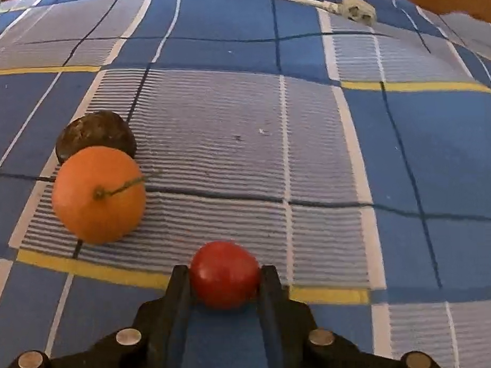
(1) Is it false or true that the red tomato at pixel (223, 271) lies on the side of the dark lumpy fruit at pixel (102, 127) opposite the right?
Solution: false
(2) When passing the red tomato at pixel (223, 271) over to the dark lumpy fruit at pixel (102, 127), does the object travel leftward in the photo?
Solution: yes
